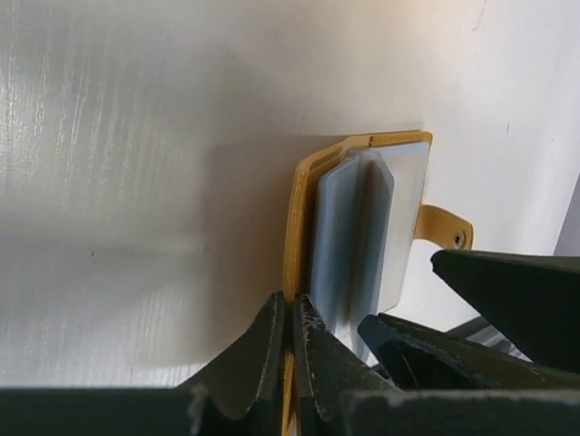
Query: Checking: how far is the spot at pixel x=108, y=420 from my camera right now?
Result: 3 cm
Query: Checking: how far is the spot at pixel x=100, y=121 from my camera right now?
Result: 12 cm
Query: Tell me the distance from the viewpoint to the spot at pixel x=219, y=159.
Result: 15 cm
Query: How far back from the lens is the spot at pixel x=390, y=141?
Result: 23 cm
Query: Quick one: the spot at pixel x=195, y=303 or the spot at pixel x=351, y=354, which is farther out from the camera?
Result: the spot at pixel x=195, y=303
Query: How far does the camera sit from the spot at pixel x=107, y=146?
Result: 12 cm
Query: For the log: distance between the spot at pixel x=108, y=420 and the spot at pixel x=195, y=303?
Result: 13 cm
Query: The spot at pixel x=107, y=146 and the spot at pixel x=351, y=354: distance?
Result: 8 cm
